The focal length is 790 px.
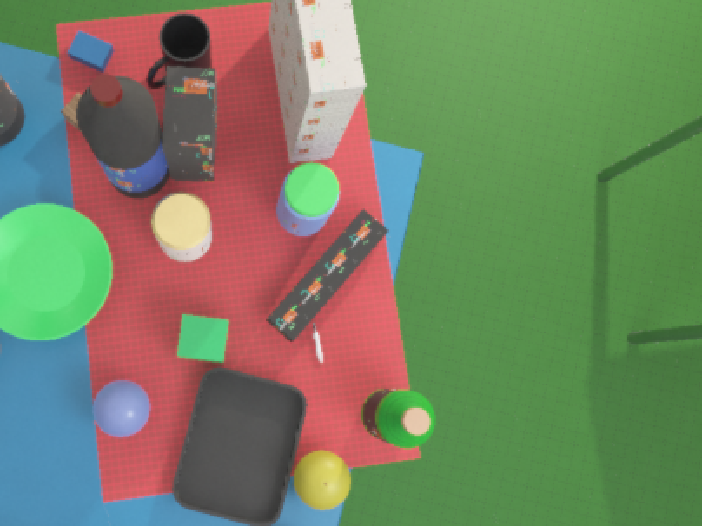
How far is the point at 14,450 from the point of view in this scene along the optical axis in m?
1.004

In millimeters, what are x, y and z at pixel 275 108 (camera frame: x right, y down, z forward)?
(-110, -221, 1127)

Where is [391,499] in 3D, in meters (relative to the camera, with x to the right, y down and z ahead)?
(0.084, 0.514, 1.751)

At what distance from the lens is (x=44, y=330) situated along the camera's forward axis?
1.015 m

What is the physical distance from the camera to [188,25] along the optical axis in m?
1.045

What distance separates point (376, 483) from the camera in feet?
5.743

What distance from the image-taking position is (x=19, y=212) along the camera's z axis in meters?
1.026

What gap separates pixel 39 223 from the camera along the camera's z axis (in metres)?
1.039

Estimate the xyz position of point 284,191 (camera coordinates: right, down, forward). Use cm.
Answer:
(-8.6, -8.9, 99.0)

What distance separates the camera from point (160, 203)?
38.26 inches

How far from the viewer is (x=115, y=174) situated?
0.955 meters

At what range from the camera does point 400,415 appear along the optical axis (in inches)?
36.93
